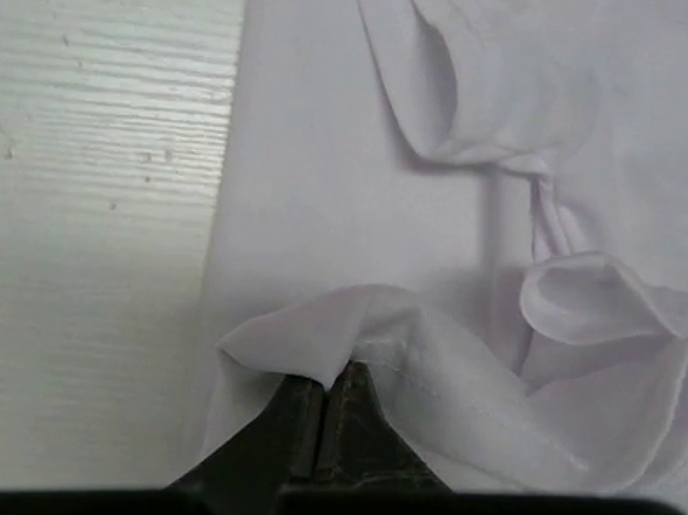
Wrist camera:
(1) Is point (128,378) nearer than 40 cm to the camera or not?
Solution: Yes
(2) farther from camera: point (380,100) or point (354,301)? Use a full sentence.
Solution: Comparing point (354,301) and point (380,100), the more distant object is point (380,100).
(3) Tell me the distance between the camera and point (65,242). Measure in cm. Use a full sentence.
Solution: As far as I can tell, point (65,242) is 22.7 cm from the camera.
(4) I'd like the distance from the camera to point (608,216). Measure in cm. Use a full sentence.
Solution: The camera sees point (608,216) at a depth of 25.2 cm.
